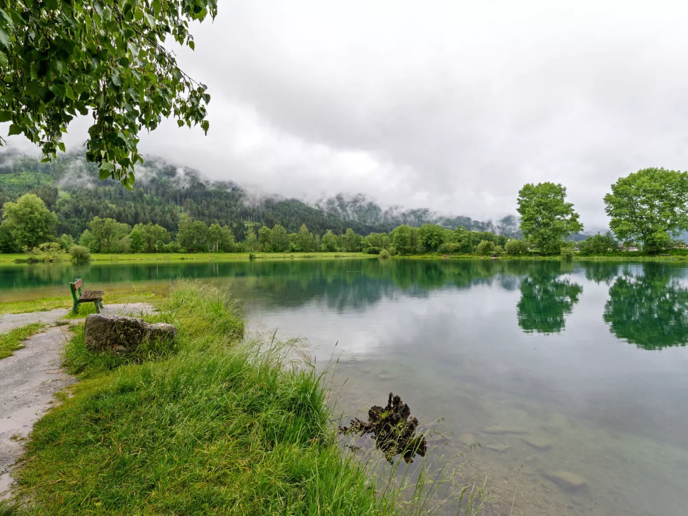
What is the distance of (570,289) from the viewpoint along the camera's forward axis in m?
29.8

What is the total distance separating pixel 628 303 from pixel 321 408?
86.3 ft

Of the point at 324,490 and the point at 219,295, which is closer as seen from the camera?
the point at 324,490

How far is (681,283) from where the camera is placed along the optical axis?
102 ft

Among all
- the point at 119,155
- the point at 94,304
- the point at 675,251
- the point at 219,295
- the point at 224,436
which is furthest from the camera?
the point at 675,251

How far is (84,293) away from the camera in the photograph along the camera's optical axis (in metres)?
14.3

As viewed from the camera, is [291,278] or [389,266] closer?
[291,278]

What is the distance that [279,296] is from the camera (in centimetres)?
2820

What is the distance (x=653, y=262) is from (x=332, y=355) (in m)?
78.9

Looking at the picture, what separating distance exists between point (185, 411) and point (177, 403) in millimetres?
280

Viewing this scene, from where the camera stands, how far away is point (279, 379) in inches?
285

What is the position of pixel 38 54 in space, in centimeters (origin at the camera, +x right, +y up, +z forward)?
(-216, 144, 243)

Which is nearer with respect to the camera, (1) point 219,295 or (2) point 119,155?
(2) point 119,155

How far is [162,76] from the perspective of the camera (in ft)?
14.1

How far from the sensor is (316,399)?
6.64 metres

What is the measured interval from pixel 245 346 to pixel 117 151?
6516 millimetres

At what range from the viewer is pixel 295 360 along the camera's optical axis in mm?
8690

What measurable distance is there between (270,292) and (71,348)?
22.1 m

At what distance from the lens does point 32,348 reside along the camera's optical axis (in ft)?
31.3

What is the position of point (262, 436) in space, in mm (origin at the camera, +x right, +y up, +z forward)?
(-1288, -2815, 5246)

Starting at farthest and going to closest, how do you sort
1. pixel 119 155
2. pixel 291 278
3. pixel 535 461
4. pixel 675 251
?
pixel 675 251 > pixel 291 278 > pixel 535 461 > pixel 119 155

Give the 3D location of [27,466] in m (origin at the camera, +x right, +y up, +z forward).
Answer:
(-3.93, -2.59, 4.28)

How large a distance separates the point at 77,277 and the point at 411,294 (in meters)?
41.4
